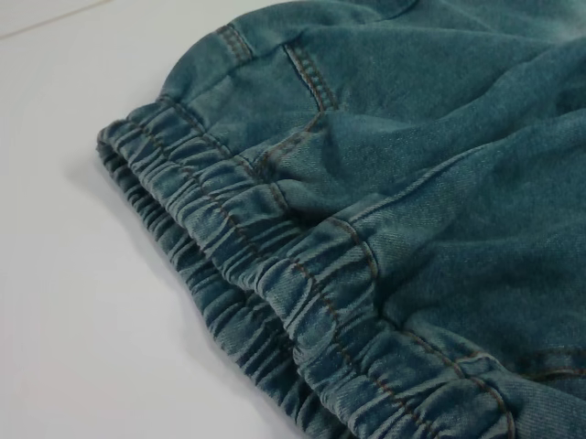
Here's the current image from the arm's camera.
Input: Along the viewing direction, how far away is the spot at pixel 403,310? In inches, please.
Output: The spot at pixel 403,310 appears at a camera distance of 8.6 inches.
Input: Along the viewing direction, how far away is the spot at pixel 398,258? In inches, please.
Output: The spot at pixel 398,258 appears at a camera distance of 8.5 inches.
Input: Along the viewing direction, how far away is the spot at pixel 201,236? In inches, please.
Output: The spot at pixel 201,236 appears at a camera distance of 9.1 inches.
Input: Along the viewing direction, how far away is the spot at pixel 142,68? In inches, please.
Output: The spot at pixel 142,68 appears at a camera distance of 12.8 inches.
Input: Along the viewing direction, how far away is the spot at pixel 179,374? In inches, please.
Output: The spot at pixel 179,374 appears at a camera distance of 8.4 inches.
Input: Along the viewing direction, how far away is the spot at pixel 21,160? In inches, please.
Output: The spot at pixel 21,160 appears at a camera distance of 11.1 inches.
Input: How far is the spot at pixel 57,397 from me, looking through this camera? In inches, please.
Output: The z-distance from the camera to the spot at pixel 57,397 is 8.2 inches.
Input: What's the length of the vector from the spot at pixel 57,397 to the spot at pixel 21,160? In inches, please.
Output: The spot at pixel 21,160 lies at a distance from the spot at pixel 57,397 of about 5.1 inches.
